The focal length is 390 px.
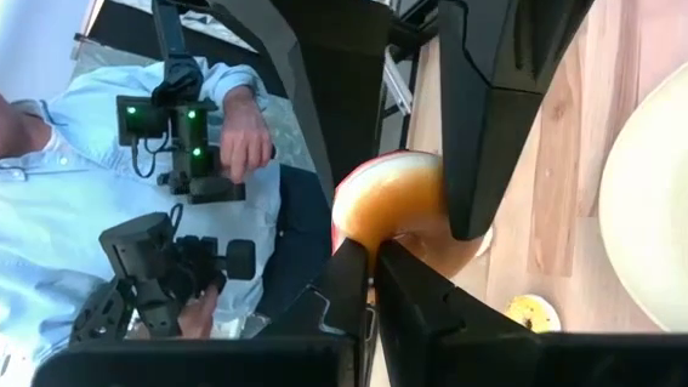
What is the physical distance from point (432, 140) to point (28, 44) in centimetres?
251.5

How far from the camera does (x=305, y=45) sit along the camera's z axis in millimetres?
115

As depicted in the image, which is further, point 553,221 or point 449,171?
point 553,221

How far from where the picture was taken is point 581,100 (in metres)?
0.343

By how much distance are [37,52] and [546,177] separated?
2.653 metres

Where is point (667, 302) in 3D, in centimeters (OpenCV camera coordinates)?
(19.7, 6.6, 24.0)

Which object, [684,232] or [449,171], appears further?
[684,232]

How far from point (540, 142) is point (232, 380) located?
15.50 inches

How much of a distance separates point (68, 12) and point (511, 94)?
2783 mm

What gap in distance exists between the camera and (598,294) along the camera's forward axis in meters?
0.290

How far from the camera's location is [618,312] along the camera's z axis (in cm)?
27.5

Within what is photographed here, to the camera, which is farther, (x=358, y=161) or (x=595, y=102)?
(x=595, y=102)

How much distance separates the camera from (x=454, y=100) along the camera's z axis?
0.290ft

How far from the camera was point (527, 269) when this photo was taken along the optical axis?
13.80 inches

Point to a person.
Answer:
(63,170)

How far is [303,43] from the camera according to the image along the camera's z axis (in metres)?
0.114

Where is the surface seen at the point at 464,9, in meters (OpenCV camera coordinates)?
(0.025, -0.038, 0.082)

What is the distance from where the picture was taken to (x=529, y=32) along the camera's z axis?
8.9 cm
